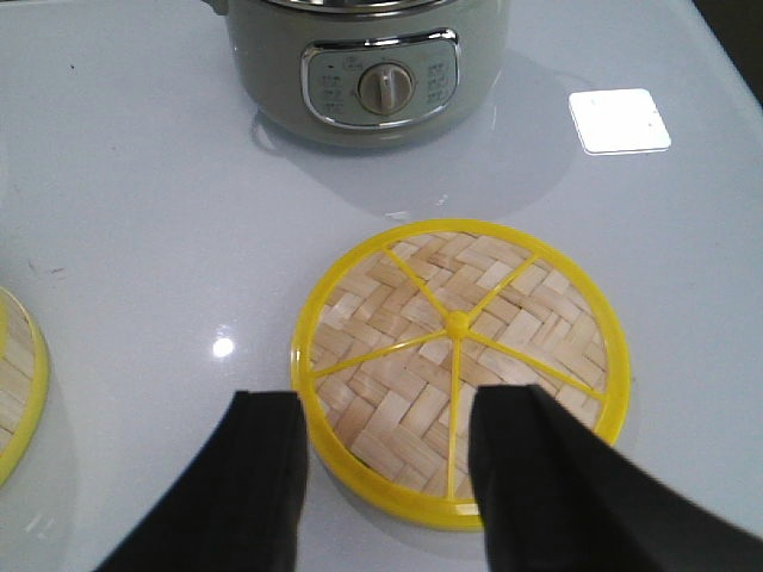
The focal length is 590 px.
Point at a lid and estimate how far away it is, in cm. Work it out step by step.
Pixel: (435, 310)
Edges: (318, 450), (587, 279)
Apparent size = √((587 - 318)² + (450 - 279)²) = 319 px
Real size ≈ 21.9 cm
Distance = focal length × real size / apparent size = 590 × 21.9 / 319 = 40.5 cm
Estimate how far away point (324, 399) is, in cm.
37.0
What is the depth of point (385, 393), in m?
0.36
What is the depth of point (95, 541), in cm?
34.8
